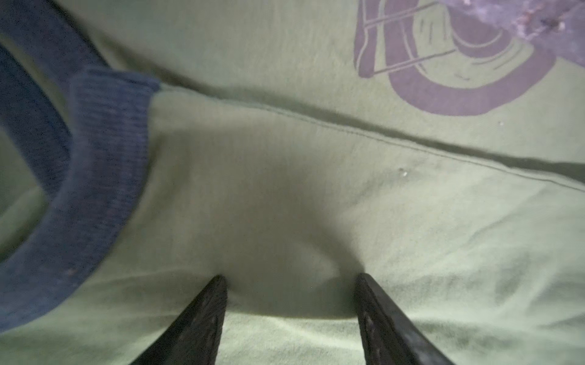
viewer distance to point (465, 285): 10.3 cm.
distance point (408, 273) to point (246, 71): 11.4 cm.
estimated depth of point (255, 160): 8.6 cm.
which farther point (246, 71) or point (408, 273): Point (408, 273).
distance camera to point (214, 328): 8.6 cm.
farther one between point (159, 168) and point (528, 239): Point (528, 239).
